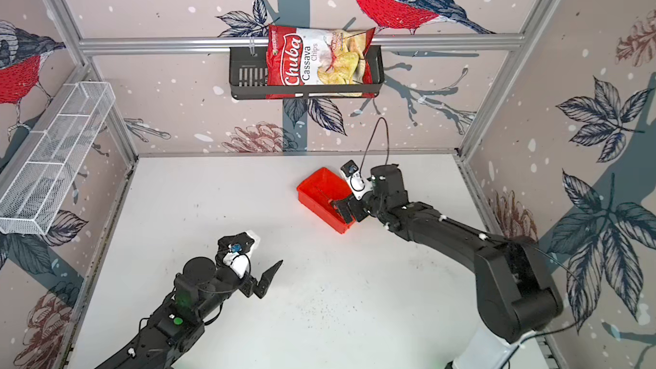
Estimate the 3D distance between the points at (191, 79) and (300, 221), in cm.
54.2
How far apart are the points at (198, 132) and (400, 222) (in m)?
0.78
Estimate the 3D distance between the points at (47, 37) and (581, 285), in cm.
138.2
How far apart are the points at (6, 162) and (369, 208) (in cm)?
78.4
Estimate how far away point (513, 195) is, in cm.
101.8
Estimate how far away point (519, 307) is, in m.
0.48
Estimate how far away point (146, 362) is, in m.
0.53
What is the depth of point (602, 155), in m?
0.72
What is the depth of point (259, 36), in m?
0.96
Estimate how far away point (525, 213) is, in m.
0.97
